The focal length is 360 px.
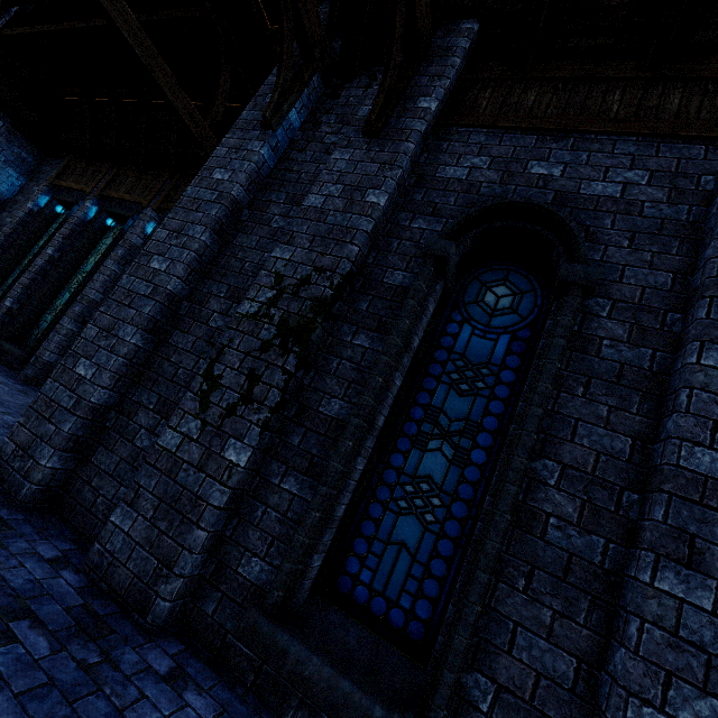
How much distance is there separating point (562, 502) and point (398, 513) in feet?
4.45

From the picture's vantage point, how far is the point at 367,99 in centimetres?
462

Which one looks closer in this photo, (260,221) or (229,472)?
(229,472)

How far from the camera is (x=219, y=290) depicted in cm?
440

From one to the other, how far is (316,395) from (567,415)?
215 cm

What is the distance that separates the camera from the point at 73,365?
4.14 metres

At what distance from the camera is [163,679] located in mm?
2400

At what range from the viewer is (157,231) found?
4.71 m

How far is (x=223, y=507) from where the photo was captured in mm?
3061

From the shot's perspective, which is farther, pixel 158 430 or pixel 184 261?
pixel 184 261

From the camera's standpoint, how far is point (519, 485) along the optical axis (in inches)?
99.0

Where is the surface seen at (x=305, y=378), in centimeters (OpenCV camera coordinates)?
(-53, 20, 359)

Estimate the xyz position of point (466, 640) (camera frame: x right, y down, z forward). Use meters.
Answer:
(0.67, 1.75, 2.24)

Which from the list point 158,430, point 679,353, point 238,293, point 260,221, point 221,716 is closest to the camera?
point 221,716

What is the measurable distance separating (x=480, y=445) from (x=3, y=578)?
12.6 ft

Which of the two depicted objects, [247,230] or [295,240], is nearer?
[295,240]

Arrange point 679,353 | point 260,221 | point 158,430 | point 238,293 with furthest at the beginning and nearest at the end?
point 260,221 → point 238,293 → point 158,430 → point 679,353

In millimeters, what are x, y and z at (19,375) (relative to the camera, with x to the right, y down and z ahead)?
(-8766, 420, 9273)

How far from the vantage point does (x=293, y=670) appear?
2.38 meters

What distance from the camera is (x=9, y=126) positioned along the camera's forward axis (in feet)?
42.0

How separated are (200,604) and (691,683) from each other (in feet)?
10.8

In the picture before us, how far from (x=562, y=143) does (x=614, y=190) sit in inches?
33.2

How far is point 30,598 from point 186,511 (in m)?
1.07
